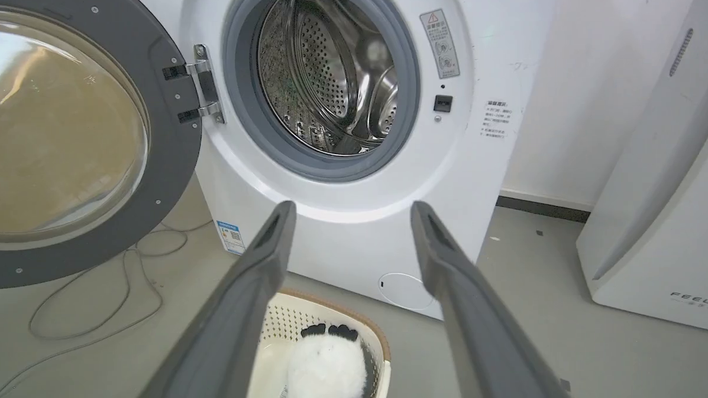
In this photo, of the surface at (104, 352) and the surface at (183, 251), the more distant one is the surface at (183, 251).
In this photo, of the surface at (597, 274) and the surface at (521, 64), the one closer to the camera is the surface at (521, 64).
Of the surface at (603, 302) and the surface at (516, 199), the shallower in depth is the surface at (603, 302).
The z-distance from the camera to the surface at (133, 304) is 694 millimeters.
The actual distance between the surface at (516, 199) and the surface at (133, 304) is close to 1123 millimeters.
